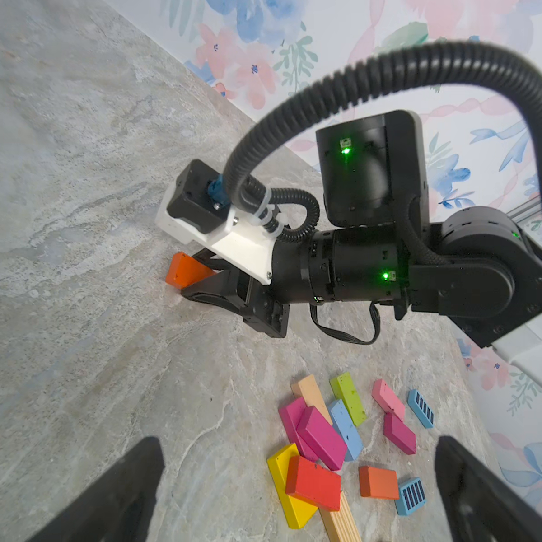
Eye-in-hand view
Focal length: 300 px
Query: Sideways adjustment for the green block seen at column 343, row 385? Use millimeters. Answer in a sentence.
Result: The side offset from the fingertips to the green block seen at column 343, row 385 works out to 59 mm right.
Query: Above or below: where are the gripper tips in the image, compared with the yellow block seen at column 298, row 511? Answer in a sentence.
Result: In the image, the gripper tips are above the yellow block seen at column 298, row 511.
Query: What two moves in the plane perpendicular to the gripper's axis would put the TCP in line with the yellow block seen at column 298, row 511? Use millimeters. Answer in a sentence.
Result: Aligning the claw with the yellow block seen at column 298, row 511 in the end effector's frame takes 1 mm left and 223 mm down.
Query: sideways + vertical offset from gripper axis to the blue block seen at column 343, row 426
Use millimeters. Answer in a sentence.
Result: Aligning the claw with the blue block seen at column 343, row 426 in the tool frame takes 54 mm right and 234 mm down.
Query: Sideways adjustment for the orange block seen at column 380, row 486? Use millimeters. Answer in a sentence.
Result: The side offset from the fingertips to the orange block seen at column 380, row 486 works out to 98 mm right.
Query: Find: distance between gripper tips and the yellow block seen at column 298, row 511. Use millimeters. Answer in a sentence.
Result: The gap from the gripper tips to the yellow block seen at column 298, row 511 is around 243 mm.
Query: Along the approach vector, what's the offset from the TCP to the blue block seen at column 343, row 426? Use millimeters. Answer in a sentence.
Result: The approach-axis offset between the TCP and the blue block seen at column 343, row 426 is 192 mm.
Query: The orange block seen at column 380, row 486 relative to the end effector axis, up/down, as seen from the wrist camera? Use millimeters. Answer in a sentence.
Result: In gripper coordinates, the vertical delta from the gripper's pointing axis to the orange block seen at column 380, row 486 is 294 mm down.
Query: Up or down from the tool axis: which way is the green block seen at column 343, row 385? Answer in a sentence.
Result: To aim directly at the green block seen at column 343, row 385, the end effector must shift, in its own frame, down.
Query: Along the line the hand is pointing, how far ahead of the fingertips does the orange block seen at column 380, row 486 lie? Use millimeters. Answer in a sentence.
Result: The approach-axis offset between the TCP and the orange block seen at column 380, row 486 is 160 mm.
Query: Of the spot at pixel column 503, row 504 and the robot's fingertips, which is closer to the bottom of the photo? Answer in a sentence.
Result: The spot at pixel column 503, row 504 is nearer the bottom of the photo than the robot's fingertips.
